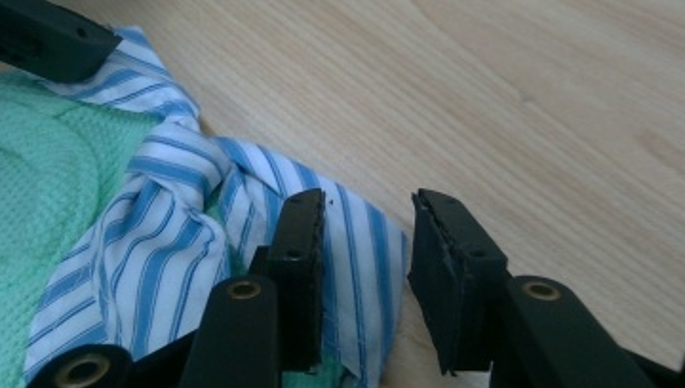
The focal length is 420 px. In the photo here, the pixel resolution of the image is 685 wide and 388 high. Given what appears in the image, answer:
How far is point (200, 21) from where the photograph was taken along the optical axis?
153 mm

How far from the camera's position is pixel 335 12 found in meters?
0.151

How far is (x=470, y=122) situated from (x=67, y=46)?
12.4 cm

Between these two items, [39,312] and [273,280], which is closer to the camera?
[273,280]

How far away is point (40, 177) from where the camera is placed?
128mm

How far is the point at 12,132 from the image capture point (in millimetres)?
132

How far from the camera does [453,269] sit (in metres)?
0.073

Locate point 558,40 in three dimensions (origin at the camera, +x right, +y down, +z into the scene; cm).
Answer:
(7.3, -5.2, 14.1)

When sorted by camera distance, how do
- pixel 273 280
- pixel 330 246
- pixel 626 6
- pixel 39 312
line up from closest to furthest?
pixel 273 280, pixel 330 246, pixel 39 312, pixel 626 6

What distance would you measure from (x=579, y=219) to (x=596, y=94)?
1.72 inches

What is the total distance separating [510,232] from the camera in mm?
120

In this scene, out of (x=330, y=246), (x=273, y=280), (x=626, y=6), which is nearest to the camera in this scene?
(x=273, y=280)

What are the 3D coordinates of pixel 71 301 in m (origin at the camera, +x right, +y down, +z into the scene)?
(-0.075, 0.030, 0.112)

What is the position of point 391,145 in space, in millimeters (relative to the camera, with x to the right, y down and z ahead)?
(15, -15, 132)

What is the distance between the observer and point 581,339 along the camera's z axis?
0.057 m

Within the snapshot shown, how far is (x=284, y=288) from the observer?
2.77 inches

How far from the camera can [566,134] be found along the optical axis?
0.130 meters

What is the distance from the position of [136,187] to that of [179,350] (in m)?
0.048

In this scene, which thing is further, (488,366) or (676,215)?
(676,215)

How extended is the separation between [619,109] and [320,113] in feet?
0.311

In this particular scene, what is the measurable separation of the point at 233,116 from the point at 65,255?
6.6cm
